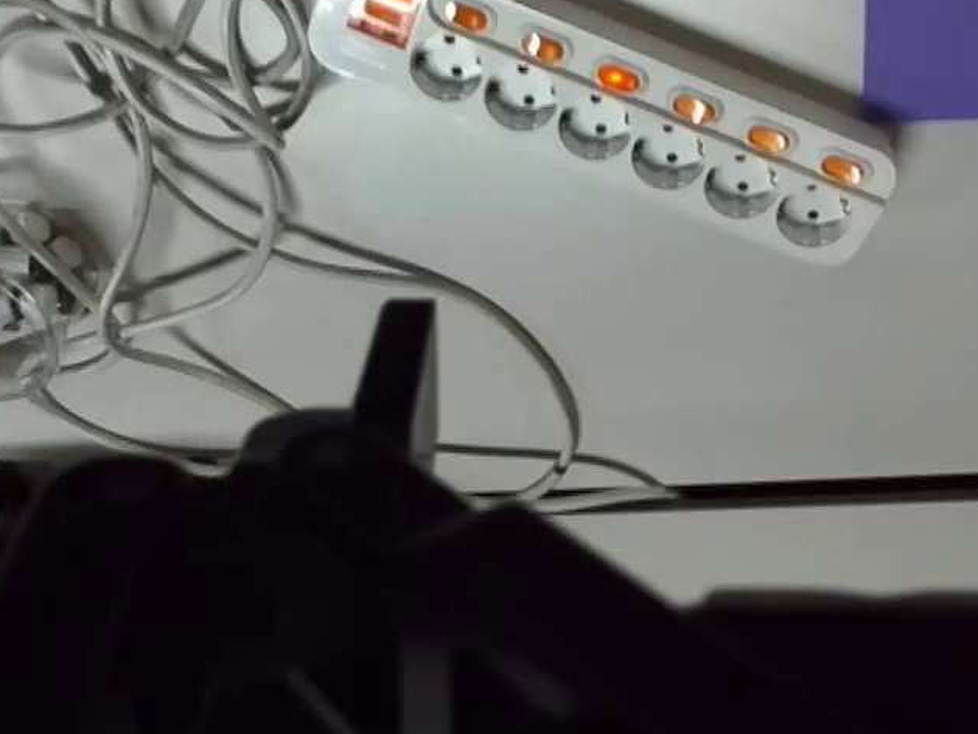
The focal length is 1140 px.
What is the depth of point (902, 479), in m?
0.758
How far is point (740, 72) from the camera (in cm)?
60.6
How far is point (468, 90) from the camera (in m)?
0.610
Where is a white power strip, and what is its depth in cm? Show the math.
Pixel: (560, 78)
Endpoints: (572, 170), (631, 22)
Size in the image = √((631 − 572)² + (170 − 22)²) = 159 px
True size ≈ 8.4 cm
Distance from the camera = focal length × true size / size in the image = 1140 × 8.4 / 159 = 60.2 cm
